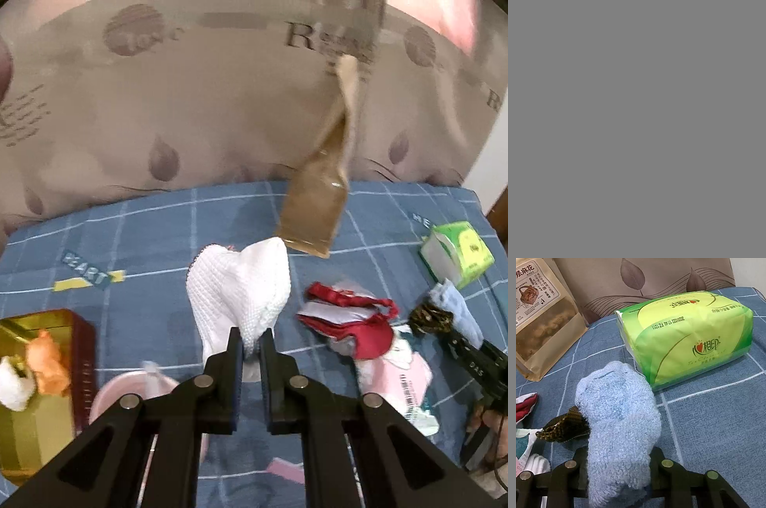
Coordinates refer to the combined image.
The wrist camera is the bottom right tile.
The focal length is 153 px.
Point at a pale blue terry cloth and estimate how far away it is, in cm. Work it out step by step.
Location: (619, 420)
Edge pixels: (588, 440), (661, 430)
Size in pixels = √((661 − 588)² + (440 − 430)²) = 74 px
Real size ≈ 4.7 cm
Distance = focal length × real size ÷ size in pixels = 153 × 4.7 ÷ 74 = 9.7 cm
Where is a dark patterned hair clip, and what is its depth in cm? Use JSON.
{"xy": [564, 428], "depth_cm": 10.7}
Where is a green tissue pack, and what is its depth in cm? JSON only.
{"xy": [689, 338], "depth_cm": 11.1}
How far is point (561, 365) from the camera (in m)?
0.26
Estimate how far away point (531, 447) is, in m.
0.13
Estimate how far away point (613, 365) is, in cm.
13.1
